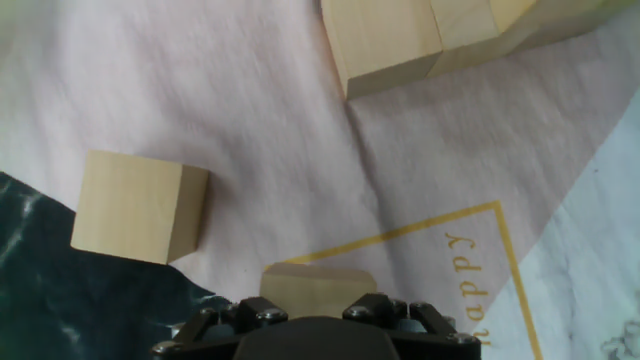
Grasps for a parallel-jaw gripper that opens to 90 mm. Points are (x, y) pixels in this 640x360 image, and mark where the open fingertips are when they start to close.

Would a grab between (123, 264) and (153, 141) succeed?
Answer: Yes

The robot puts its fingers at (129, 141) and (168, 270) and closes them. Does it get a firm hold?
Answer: Yes

